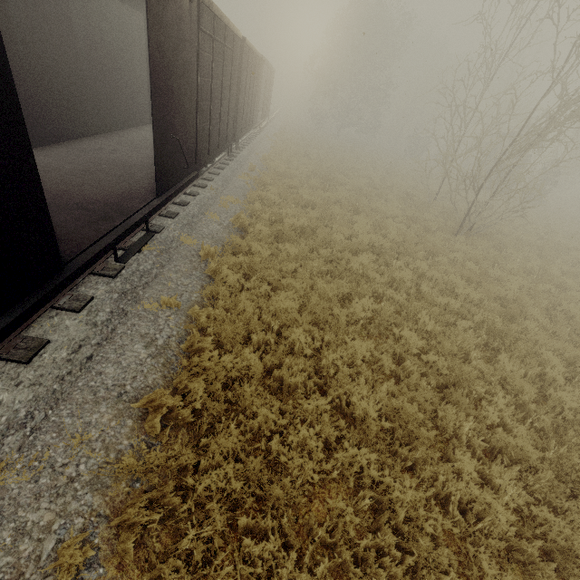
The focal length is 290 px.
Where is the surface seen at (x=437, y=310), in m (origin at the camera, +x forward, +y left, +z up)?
(6.97, -3.54, -0.49)

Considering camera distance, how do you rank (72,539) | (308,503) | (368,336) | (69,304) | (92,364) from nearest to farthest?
(72,539) → (308,503) → (92,364) → (69,304) → (368,336)

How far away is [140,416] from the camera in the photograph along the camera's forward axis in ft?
12.1

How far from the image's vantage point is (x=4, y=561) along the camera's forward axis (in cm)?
240

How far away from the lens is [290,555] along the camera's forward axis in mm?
3078

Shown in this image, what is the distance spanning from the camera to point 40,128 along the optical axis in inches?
264

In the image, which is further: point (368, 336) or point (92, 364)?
point (368, 336)

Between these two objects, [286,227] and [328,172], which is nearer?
[286,227]

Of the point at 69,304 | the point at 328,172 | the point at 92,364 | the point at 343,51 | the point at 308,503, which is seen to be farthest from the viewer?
the point at 343,51

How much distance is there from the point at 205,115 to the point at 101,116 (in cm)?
356

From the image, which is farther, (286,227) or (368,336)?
(286,227)

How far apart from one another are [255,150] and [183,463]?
1939 cm

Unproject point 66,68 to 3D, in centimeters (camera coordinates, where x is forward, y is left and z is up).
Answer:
(714, 550, 546)

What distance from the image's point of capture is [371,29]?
2914 cm

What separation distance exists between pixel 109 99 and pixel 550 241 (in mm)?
19847

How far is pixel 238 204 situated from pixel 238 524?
928 centimetres

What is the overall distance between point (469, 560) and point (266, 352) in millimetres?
3872

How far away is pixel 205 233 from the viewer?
26.2ft

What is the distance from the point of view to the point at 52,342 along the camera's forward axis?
4.02 m

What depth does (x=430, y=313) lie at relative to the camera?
7059mm

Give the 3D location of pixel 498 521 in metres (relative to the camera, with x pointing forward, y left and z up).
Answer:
(3.47, -2.50, -2.77)

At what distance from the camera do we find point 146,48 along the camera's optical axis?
10.5 m

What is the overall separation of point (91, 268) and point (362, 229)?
27.9 feet
